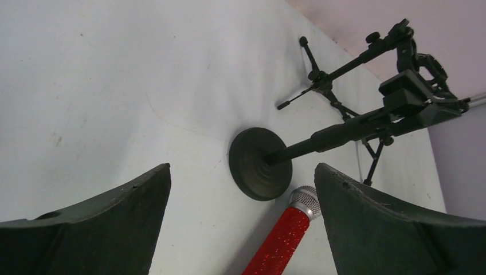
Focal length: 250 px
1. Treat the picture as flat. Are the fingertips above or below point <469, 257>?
The fingertips appear above point <469, 257> in the picture.
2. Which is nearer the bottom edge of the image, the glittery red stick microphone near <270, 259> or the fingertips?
The glittery red stick microphone near <270, 259> is closer to the bottom edge than the fingertips.
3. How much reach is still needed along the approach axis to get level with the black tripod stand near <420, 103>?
Still 0.066 m.
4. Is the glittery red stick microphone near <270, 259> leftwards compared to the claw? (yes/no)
No.
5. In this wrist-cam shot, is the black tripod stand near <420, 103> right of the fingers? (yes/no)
Yes.
